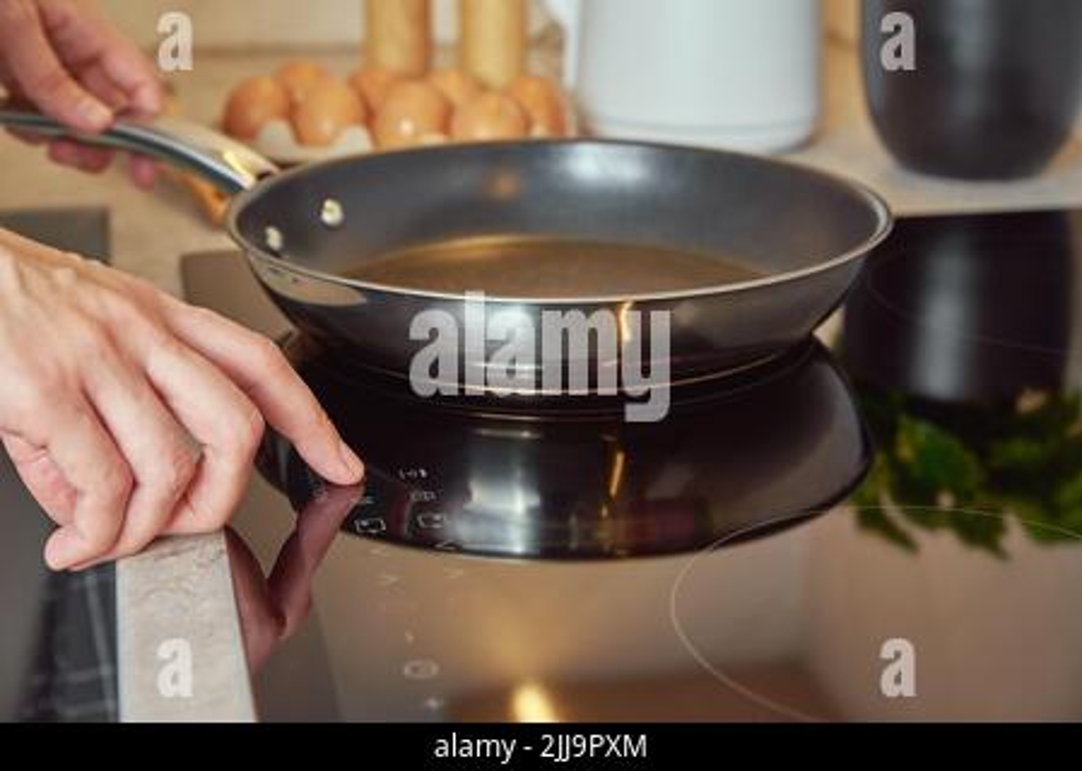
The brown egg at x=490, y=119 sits 1487 mm from the camera.
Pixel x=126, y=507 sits 991 mm from the camera.
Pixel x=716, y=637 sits 967 mm from the camera.
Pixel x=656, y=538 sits 1041 mm from the camera.
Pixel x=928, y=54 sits 1471 mm from the camera.
